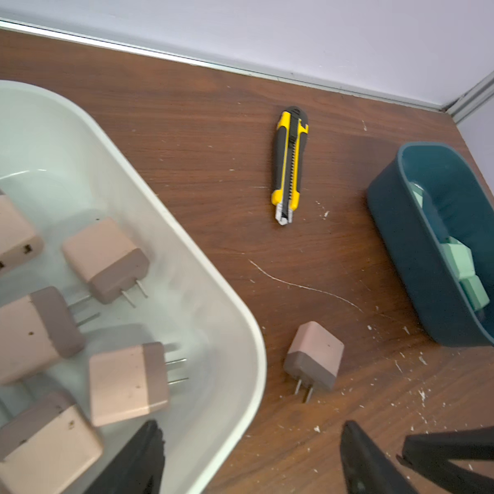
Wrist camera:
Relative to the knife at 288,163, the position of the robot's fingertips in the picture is lower.
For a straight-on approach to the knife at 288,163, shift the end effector 1.9 inches to the right and 1.8 inches up.
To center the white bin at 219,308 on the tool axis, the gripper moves 0.8 inches to the left and 0.8 inches down.
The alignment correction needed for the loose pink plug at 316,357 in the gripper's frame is 2.3 inches to the right and 3.2 inches down.
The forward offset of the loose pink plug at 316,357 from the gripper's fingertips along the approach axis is 4.6 inches.
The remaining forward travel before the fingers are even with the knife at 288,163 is 10.9 inches.
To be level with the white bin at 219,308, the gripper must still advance 3.8 inches.
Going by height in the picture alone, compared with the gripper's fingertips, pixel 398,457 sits lower.
